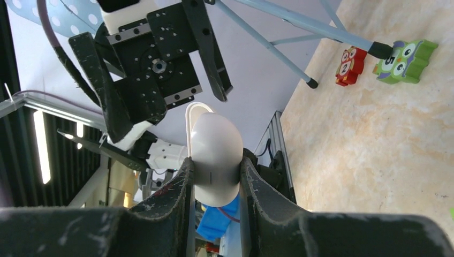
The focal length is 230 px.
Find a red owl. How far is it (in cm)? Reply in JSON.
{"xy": [347, 65], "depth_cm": 41.2}
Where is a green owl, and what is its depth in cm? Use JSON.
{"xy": [405, 60], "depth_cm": 28.4}
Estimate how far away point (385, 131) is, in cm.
30.5
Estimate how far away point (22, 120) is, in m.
2.494
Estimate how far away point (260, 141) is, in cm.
90.3
